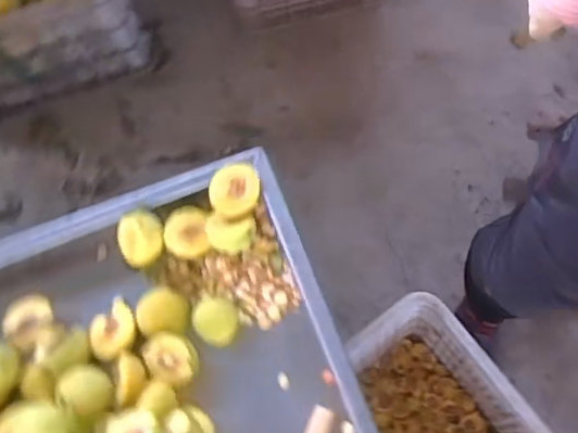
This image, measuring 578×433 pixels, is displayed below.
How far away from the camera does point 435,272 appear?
116.9 centimetres

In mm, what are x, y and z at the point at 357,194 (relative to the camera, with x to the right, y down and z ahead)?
(153, -49, 1302)

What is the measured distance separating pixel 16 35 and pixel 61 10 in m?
0.098

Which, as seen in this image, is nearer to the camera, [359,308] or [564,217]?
[564,217]

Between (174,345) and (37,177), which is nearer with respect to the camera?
(174,345)

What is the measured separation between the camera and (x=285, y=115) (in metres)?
1.326

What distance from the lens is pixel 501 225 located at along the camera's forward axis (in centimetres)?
72.6

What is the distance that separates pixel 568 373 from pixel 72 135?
115.5 cm

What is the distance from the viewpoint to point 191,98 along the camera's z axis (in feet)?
4.512

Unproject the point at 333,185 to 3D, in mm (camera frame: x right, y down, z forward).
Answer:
(99, -70, 1307)

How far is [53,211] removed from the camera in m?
1.344

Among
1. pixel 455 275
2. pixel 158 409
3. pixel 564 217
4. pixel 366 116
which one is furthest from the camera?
pixel 366 116

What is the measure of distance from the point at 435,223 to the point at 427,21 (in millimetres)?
472

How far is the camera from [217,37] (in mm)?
1388

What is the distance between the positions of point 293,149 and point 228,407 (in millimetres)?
643

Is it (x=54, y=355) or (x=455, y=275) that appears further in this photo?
(x=455, y=275)

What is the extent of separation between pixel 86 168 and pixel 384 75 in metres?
0.668

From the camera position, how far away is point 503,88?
1.273m

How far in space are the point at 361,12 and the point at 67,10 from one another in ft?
1.958

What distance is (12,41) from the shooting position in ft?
4.142

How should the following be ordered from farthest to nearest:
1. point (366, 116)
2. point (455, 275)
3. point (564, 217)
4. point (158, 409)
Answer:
point (366, 116), point (455, 275), point (158, 409), point (564, 217)

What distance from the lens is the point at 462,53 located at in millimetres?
1309

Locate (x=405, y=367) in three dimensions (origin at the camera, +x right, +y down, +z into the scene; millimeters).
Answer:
(215, 271, 1101)
